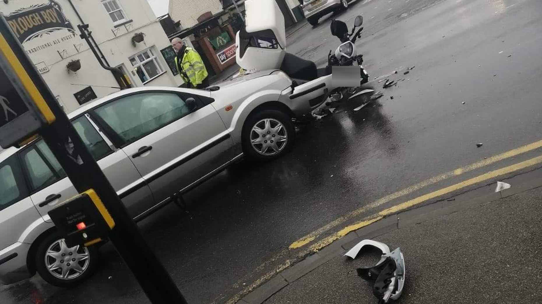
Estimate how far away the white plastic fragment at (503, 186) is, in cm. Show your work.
Opposite edges: (496, 186), (511, 186)
Actual size: about 12.8 cm
Apparent size = 511 - 496 = 15 px
Focal length: about 430 px
Depth = focal length * actual size / apparent size = 430 * 12.8 / 15 = 366.9 cm
